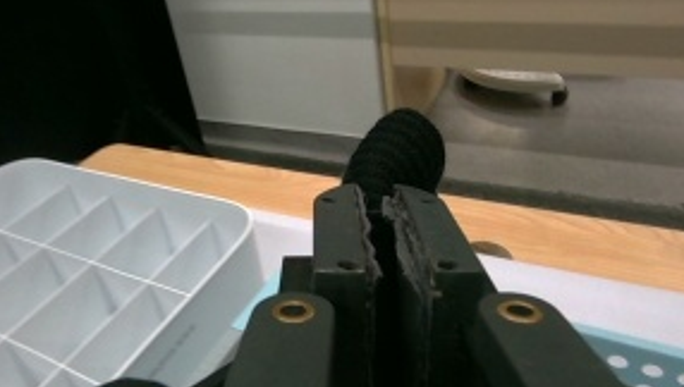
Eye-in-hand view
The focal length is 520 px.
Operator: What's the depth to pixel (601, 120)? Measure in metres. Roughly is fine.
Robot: Close to 1.71 metres.
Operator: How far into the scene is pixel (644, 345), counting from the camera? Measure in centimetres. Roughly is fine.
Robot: Roughly 25 centimetres from the viewpoint.
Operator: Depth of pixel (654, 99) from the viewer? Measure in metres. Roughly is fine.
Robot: Looks like 1.78 metres.
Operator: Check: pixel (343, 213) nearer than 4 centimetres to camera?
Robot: No.
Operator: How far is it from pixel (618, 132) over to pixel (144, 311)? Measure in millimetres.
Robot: Estimated: 1639 millimetres.
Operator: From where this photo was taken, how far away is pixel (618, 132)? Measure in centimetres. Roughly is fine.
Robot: It's roughly 164 centimetres from the lens.
